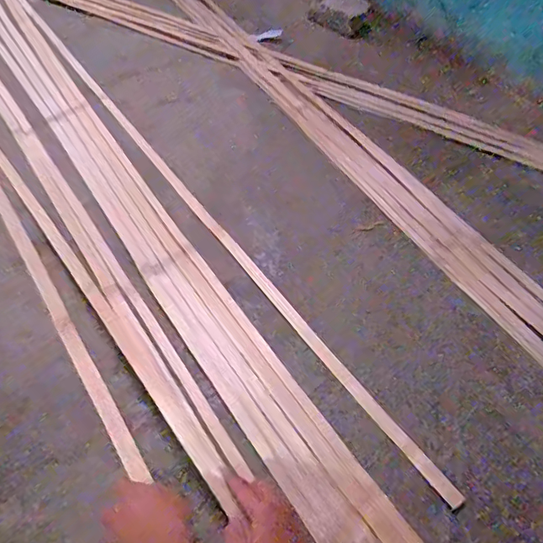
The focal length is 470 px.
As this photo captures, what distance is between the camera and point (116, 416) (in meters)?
0.670

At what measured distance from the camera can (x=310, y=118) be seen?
1.001m

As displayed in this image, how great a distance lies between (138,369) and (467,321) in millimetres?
509

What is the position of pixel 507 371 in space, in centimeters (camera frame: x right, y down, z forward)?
(34.3, 14.5, 69.1)

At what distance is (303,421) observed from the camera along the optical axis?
0.672m

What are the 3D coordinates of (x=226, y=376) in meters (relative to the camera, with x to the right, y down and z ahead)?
(-0.066, 0.154, 0.708)

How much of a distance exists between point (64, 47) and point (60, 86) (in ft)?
0.571

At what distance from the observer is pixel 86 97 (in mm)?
1040

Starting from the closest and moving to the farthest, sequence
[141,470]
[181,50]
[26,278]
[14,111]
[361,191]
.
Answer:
1. [141,470]
2. [26,278]
3. [361,191]
4. [14,111]
5. [181,50]

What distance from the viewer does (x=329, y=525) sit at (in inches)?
23.43

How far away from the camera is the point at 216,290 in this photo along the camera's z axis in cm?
79.2

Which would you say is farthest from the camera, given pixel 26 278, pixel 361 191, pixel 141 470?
pixel 361 191

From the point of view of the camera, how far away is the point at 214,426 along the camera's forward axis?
2.178 feet

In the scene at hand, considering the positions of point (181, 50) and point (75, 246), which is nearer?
point (75, 246)

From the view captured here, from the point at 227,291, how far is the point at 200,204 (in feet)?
0.652

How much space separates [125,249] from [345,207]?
0.405m

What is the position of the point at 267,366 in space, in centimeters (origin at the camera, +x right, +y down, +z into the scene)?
(-0.5, 14.1, 72.1)

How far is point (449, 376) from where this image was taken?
28.25 inches

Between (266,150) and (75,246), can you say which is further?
(266,150)

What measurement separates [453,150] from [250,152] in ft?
1.364

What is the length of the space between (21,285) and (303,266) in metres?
0.467

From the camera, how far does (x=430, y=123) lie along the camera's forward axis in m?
0.950

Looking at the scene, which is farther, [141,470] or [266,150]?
[266,150]
